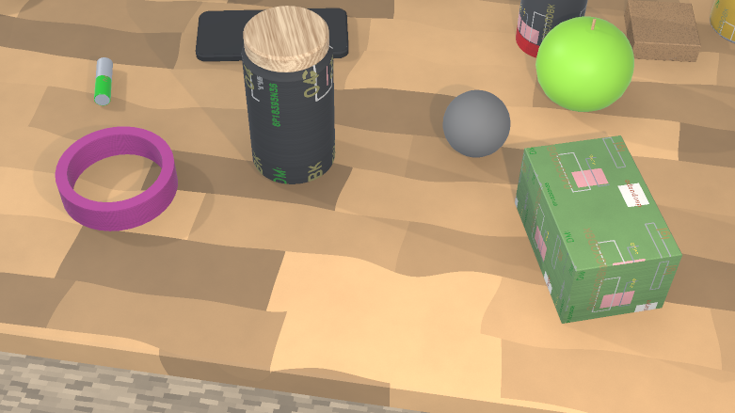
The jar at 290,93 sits 748mm from the camera.
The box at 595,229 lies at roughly 716mm from the camera.
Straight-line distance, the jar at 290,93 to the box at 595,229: 244mm.
